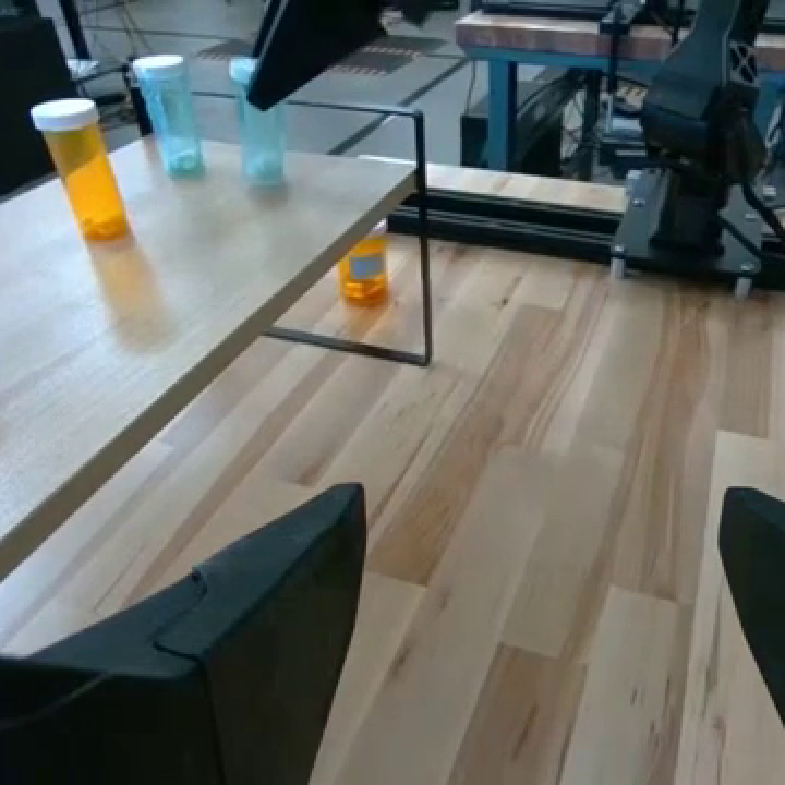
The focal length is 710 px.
tool tip to the white cap seen at column 59, row 116 = 0.32 m.
